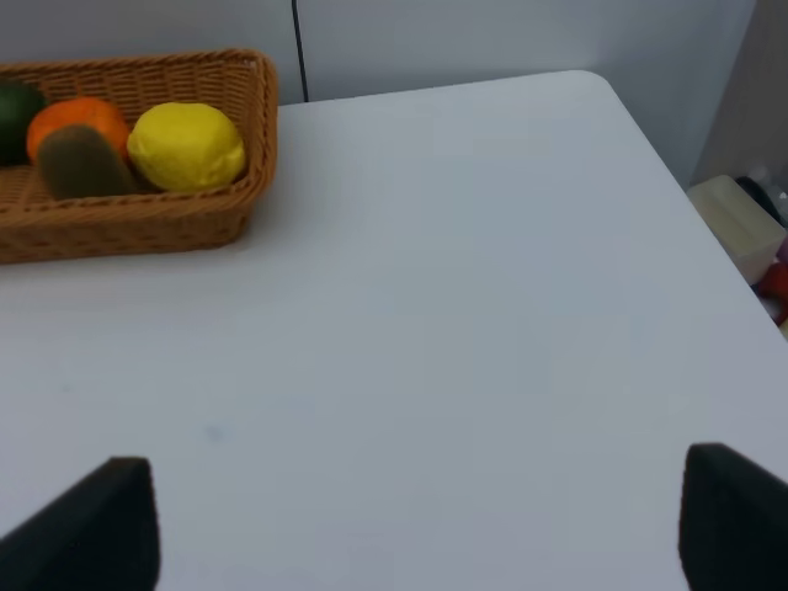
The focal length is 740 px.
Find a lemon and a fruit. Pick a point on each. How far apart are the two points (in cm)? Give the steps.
Lemon: at (185, 144), depth ≈ 51.0 cm
Fruit: at (22, 101), depth ≈ 59.2 cm
Gap across the image ≈ 15.9 cm
Depth gap = 59.2 - 51.0 = 8.2 cm
Straight-line distance = √(gap across the image² + depth gap²) = √(15.9² + 8.2²) = 17.9 cm
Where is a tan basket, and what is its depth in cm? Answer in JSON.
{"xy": [42, 228], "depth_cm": 48.6}
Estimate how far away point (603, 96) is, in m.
0.670
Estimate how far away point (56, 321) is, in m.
0.506
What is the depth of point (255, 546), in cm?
39.2
